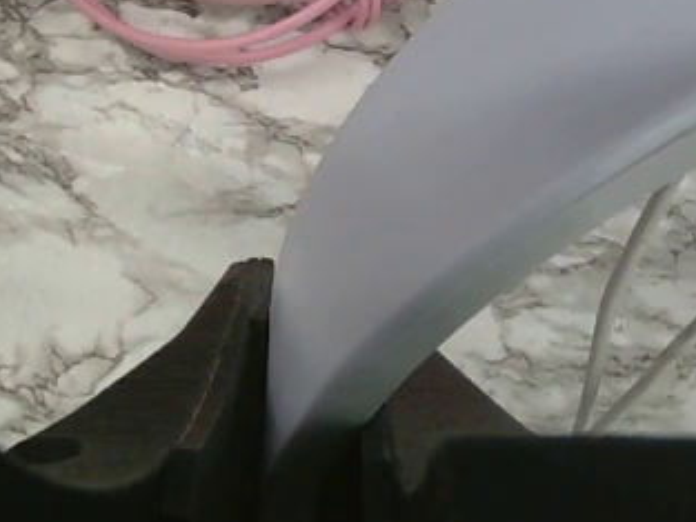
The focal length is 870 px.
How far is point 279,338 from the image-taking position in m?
0.10

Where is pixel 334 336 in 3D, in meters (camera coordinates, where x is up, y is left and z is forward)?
(-0.007, 0.001, 0.084)

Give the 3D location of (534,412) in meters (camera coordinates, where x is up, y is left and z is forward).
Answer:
(-0.067, -0.084, 0.400)

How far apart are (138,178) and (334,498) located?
306 millimetres

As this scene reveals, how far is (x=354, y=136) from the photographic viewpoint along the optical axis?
0.302ft

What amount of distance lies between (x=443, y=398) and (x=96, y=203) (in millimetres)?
316

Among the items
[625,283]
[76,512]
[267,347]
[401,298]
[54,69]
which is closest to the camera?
[76,512]

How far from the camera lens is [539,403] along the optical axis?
0.40m

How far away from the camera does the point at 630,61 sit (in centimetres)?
6.3

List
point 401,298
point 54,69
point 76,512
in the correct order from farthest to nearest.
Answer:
point 54,69
point 401,298
point 76,512

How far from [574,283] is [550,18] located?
1.125 ft

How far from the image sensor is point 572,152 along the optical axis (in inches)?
2.54

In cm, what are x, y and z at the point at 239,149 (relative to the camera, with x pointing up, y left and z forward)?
(5.0, 4.8, 38.5)

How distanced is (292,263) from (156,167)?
293 mm

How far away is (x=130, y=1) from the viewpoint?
379 millimetres

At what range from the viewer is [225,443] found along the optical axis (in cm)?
8.4

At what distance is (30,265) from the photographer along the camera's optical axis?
37.6 centimetres

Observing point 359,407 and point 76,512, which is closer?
point 76,512

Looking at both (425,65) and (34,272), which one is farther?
(34,272)

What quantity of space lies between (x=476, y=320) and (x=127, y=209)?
0.16 m

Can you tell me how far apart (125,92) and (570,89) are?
339mm

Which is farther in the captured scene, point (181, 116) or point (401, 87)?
point (181, 116)

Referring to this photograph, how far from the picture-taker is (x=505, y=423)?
3.27 inches
